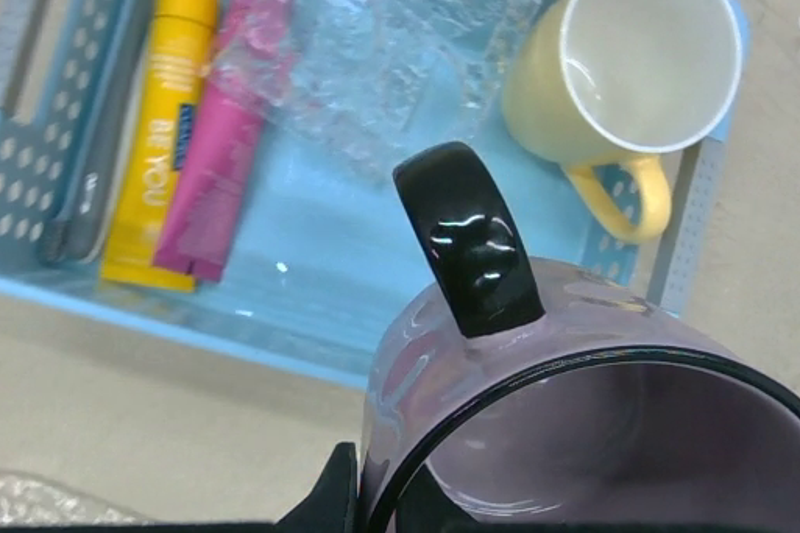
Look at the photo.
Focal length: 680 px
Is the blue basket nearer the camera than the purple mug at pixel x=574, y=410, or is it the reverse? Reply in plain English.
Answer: In this photo, of the blue basket and the purple mug at pixel x=574, y=410, the one closer to the camera is the purple mug.
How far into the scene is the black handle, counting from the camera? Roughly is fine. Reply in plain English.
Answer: Relative to the camera, the black handle sits at a depth of 11 centimetres.
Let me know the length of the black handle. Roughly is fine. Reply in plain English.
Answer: Physically, the black handle is about 3 centimetres in length.
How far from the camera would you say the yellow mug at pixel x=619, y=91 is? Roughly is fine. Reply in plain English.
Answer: From the look of it, the yellow mug at pixel x=619, y=91 is 34 centimetres from the camera.
